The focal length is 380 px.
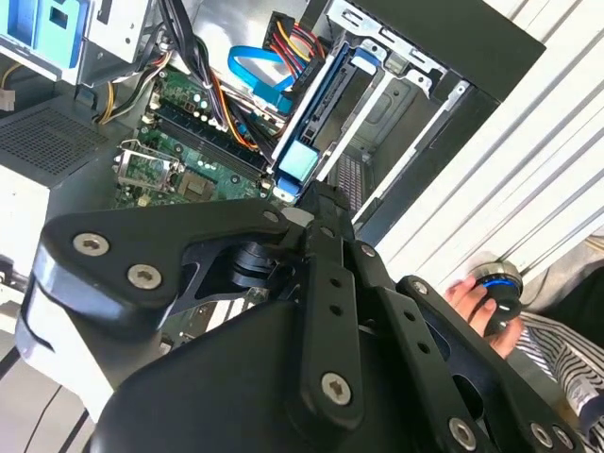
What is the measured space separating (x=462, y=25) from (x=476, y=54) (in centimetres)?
1.8

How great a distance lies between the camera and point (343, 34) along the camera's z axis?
0.245 metres

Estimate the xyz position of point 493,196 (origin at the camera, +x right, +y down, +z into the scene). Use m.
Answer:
(0.231, -0.032, 0.447)

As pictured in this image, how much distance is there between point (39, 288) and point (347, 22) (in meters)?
0.211

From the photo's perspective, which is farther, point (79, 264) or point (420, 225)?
point (420, 225)

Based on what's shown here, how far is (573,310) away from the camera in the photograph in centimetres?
71.3

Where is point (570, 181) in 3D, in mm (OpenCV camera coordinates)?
(309, -48, 423)

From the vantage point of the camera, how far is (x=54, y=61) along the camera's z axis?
24.9 cm

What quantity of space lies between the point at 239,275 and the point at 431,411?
0.065m

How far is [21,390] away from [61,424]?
23.9 centimetres

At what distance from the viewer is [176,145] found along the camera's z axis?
1.452 ft

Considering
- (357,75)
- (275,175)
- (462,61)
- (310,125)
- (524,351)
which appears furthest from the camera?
(524,351)

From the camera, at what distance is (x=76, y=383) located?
2.75 inches

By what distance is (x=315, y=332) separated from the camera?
75mm

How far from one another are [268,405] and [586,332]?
83.6cm

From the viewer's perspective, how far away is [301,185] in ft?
0.973

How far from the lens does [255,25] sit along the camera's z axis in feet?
1.239

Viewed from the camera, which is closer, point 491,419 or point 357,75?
point 491,419

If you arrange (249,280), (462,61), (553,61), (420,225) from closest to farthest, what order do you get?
(249,280), (462,61), (553,61), (420,225)

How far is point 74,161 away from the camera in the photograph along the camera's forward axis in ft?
1.192

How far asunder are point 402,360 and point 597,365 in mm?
749

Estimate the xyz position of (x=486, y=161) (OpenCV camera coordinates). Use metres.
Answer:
(0.212, -0.071, 0.425)

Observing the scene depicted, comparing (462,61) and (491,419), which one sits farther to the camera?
(462,61)
